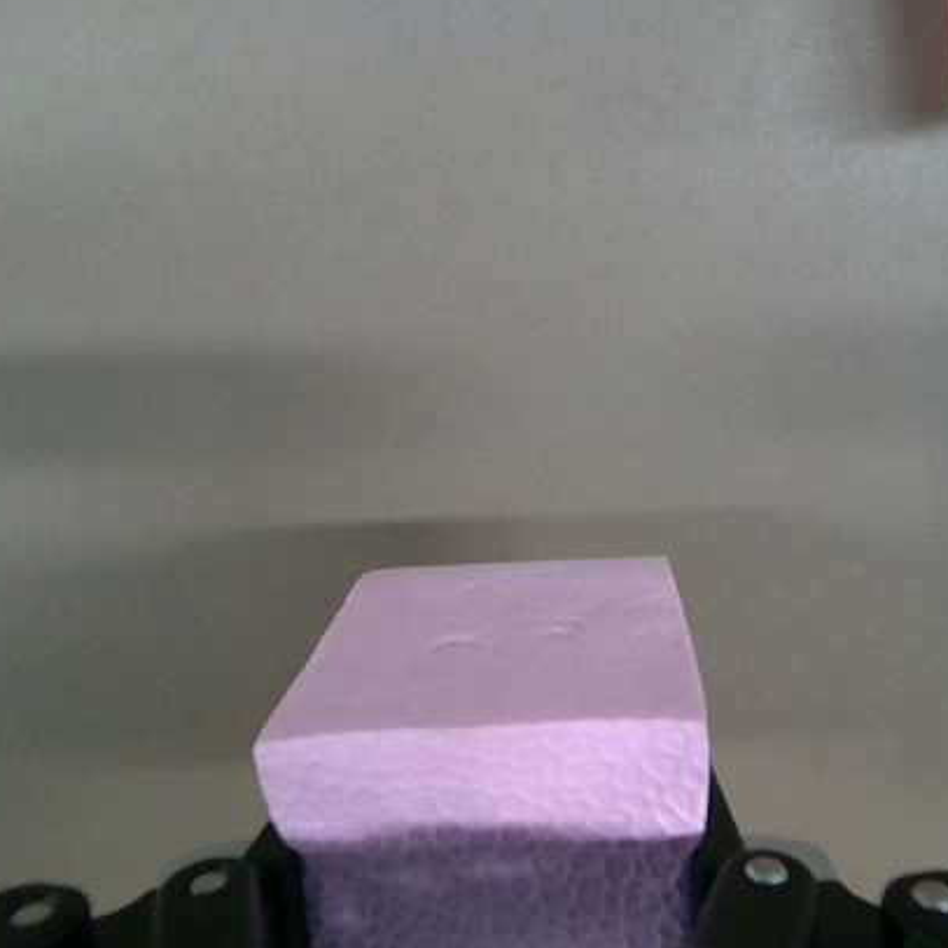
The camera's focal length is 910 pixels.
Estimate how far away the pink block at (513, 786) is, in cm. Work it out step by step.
Actual size ≈ 5.7 cm
Opposite edges: (266, 797), (707, 779)
Apparent size = √((707 − 266)² + (797 − 779)²) = 441 px
Depth = focal length × actual size ÷ apparent size = 910 × 5.7 ÷ 441 = 11.8 cm
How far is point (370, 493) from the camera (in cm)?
24.9
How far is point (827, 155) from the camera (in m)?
0.23
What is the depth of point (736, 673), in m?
0.27
